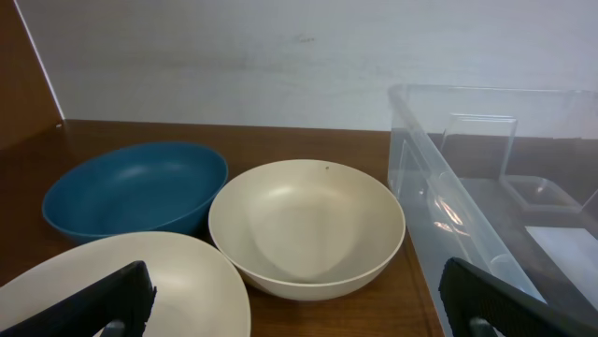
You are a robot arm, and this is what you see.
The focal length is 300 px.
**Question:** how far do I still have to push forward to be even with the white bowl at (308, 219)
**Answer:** 237 mm

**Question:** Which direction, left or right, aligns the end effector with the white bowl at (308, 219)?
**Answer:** right

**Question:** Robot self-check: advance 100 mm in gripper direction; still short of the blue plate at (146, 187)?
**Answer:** yes

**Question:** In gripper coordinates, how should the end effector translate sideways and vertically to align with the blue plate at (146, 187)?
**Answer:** left by 217 mm, down by 139 mm

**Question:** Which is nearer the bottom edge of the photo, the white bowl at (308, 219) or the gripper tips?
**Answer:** the gripper tips

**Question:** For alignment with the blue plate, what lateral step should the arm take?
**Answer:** left by 217 mm

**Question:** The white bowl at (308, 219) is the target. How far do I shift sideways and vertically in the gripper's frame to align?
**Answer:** right by 11 mm, down by 147 mm

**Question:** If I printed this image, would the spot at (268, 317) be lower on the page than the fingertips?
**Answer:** yes

